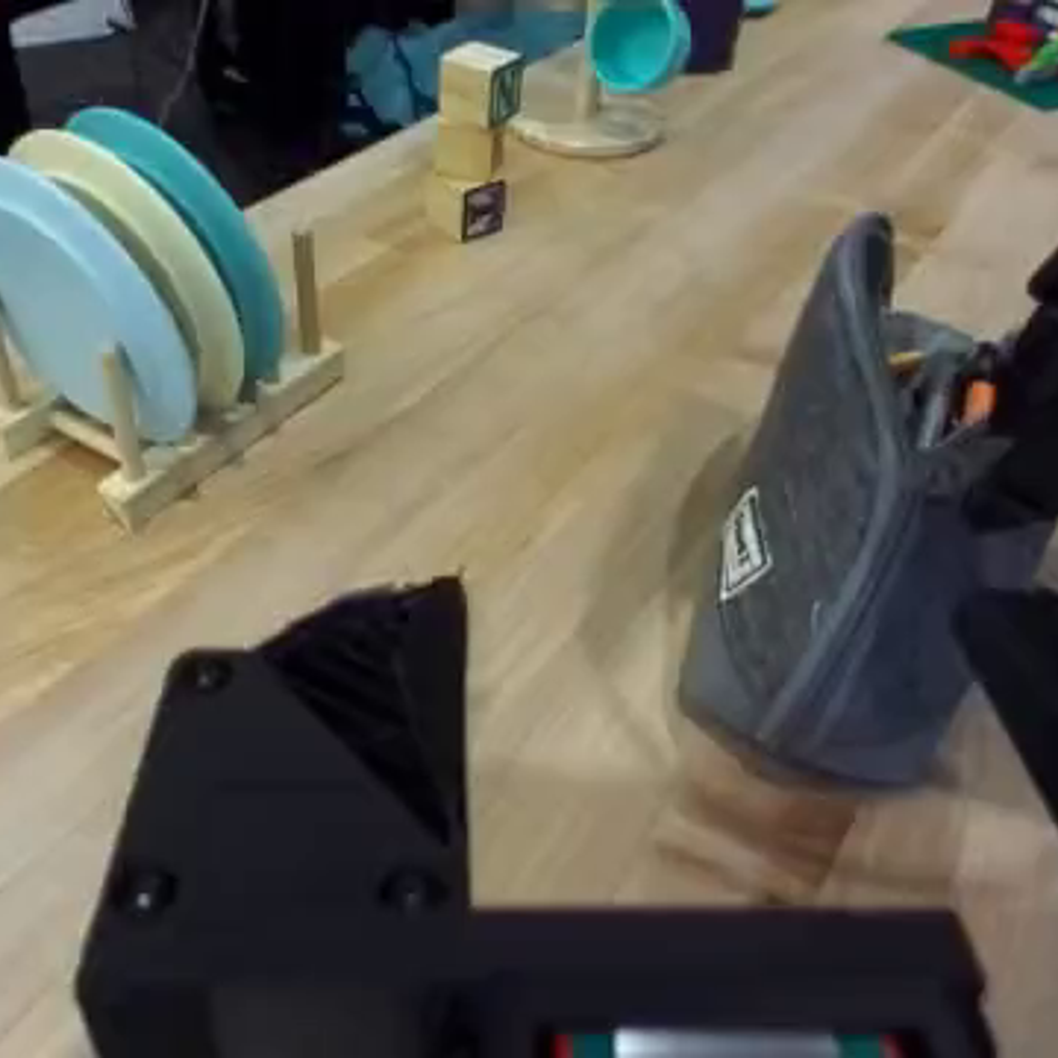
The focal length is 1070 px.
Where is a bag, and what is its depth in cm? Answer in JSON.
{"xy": [821, 671], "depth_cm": 29.6}
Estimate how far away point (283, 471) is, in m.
0.42
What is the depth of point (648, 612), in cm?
37.7
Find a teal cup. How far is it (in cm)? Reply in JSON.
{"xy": [618, 48], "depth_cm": 62.9}
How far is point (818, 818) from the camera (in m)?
0.32
